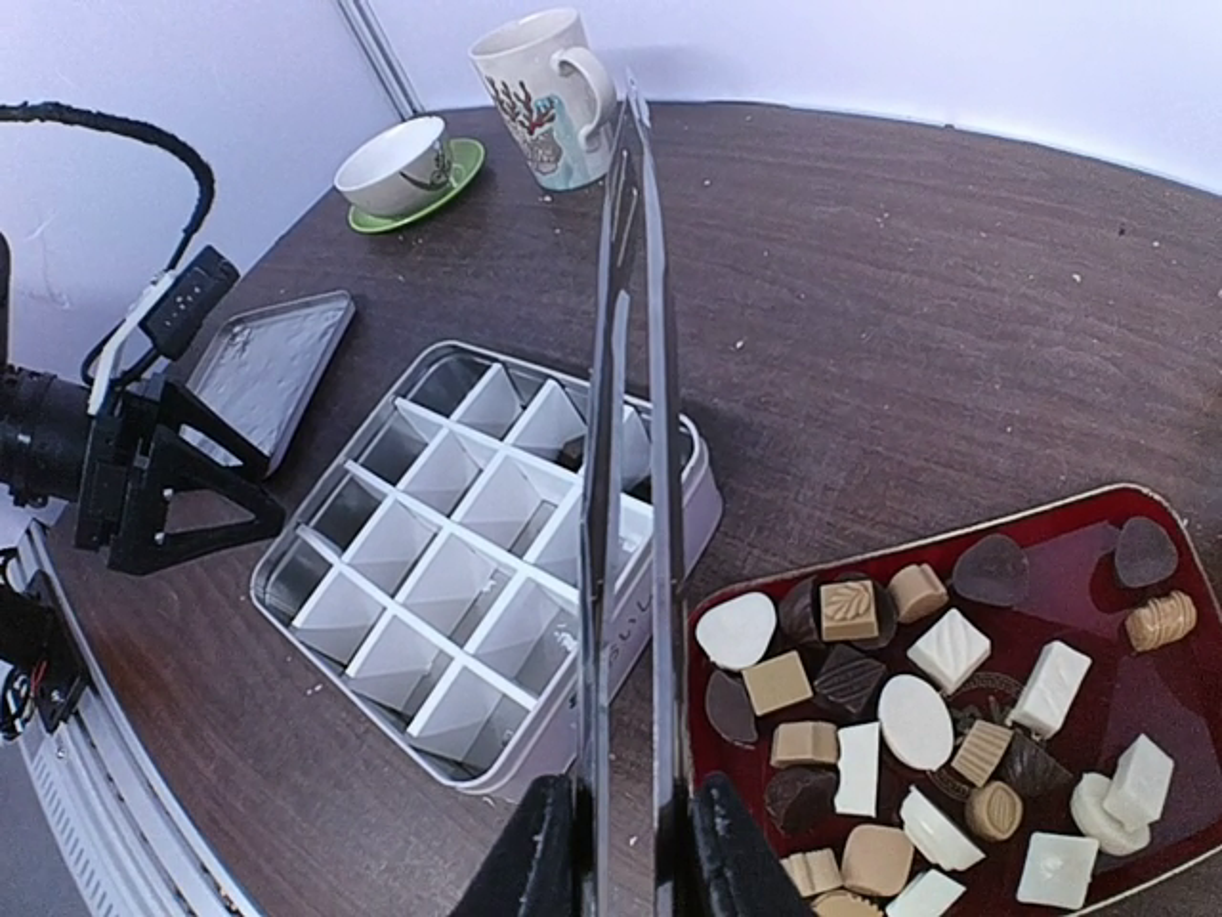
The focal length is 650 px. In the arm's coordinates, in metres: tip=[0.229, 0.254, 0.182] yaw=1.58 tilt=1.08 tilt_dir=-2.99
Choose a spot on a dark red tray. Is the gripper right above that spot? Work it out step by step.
Dark red tray: at (1072, 533)
Where the gripper would land: (631, 801)
Offset right in the picture ≈ 0.165 m
Offset up in the picture ≈ 0.103 m
Picture right, in the arm's axes = (cos(yaw), sin(yaw)) = (cos(1.58), sin(1.58)) = (-0.009, 1.000)
Picture up, in the arm's axes = (-sin(yaw), cos(yaw)) = (-1.000, -0.009)
Move = offset right × picture right + offset up × picture up = 0.165 × (-0.009, 1.000) + 0.103 × (-1.000, -0.009) = (-0.104, 0.164) m
Goal = tip + move = (0.229, 0.254) + (-0.104, 0.164) = (0.125, 0.418) m
Distance to move = √((-0.104)² + 0.164²) = 0.194 m
Lined up (within 0.02 m)? 0.194 ≥ 0.02, so no
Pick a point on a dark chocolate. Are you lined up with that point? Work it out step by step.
Dark chocolate: at (1148, 558)
Where the gripper would land: (631, 801)
Offset right in the picture ≈ 0.192 m
Offset up in the picture ≈ 0.077 m
Picture right, in the arm's axes = (cos(yaw), sin(yaw)) = (cos(1.58), sin(1.58)) = (-0.009, 1.000)
Picture up, in the arm's axes = (-sin(yaw), cos(yaw)) = (-1.000, -0.009)
Move = offset right × picture right + offset up × picture up = 0.192 × (-0.009, 1.000) + 0.077 × (-1.000, -0.009) = (-0.079, 0.191) m
Goal = tip + move = (0.229, 0.254) + (-0.079, 0.191) = (0.150, 0.445) m
Distance to move = √((-0.079)² + 0.191²) = 0.207 m
Lined up (within 0.02 m)? 0.207 ≥ 0.02, so no
